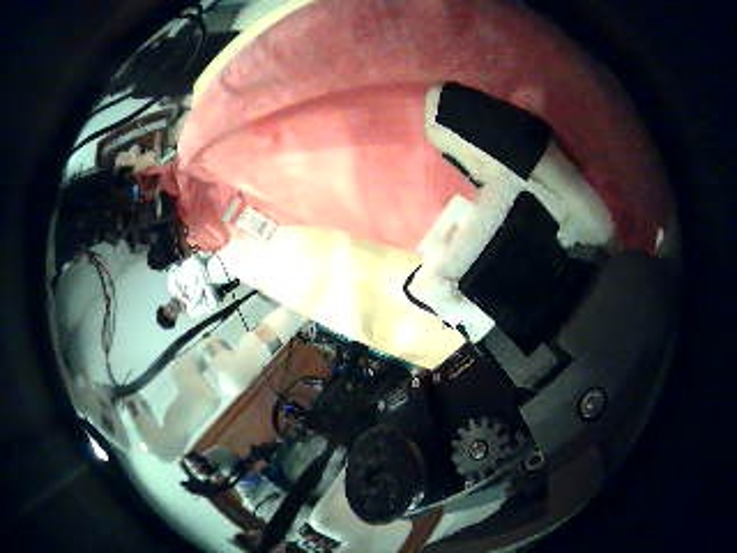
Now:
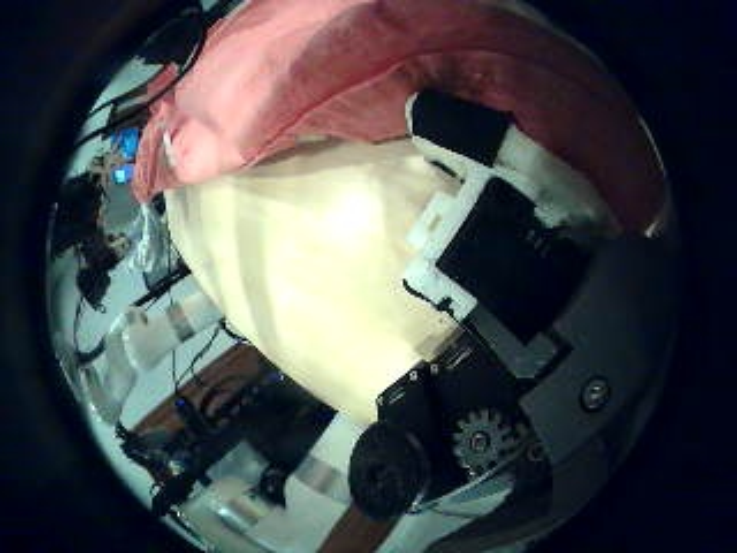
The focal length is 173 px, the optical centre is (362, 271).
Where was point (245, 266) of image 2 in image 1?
[377, 280]
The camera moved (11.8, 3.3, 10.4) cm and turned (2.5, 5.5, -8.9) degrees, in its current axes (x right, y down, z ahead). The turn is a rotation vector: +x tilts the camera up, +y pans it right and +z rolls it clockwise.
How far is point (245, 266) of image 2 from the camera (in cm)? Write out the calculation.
Match in image 1: (377, 280)
Lens distortion: too large to triangulate
Estimated depth ≈ 16.1 cm
